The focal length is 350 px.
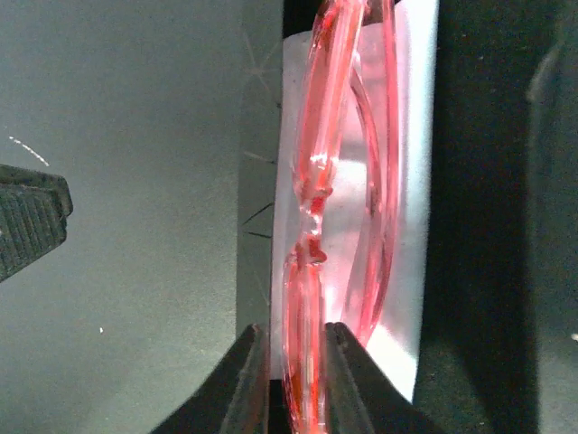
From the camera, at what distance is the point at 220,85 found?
0.495 ft

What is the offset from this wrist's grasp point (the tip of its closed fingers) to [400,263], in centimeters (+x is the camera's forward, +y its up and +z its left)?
(2.4, 1.8, -3.6)

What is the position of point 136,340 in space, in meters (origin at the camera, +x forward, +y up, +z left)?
(0.181, -0.063, 0.077)

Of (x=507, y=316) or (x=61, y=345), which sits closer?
(x=507, y=316)

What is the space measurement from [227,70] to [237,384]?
128mm

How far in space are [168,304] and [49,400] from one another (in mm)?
123

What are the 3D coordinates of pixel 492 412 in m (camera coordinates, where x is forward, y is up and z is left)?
(0.115, -0.064, -0.068)

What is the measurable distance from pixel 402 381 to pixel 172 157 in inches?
5.22

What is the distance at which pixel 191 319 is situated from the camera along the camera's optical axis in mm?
165

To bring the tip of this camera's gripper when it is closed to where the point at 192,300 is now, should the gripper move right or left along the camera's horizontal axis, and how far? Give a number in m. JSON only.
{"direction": "left", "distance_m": 0.046}

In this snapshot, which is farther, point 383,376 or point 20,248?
point 20,248

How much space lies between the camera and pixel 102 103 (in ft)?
0.595

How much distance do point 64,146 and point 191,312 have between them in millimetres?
120

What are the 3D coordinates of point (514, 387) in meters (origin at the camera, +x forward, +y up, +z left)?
(0.112, -0.054, -0.073)

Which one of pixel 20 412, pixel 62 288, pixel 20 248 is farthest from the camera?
pixel 20 412

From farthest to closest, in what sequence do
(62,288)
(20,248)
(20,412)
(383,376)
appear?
(20,412), (62,288), (20,248), (383,376)

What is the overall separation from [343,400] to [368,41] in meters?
0.107

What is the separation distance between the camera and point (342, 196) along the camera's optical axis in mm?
123

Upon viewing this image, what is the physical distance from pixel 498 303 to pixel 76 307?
20.8cm

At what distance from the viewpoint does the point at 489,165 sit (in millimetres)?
111

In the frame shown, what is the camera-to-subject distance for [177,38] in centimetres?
15.9

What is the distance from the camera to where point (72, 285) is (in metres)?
0.200

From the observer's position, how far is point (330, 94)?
0.348 ft

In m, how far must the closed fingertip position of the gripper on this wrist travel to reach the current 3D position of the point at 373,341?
0.042

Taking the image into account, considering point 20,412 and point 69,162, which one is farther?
point 20,412

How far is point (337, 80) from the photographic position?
0.349 ft

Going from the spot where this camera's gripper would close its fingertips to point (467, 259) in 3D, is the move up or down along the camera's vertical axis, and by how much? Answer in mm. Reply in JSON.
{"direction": "up", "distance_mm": 20}
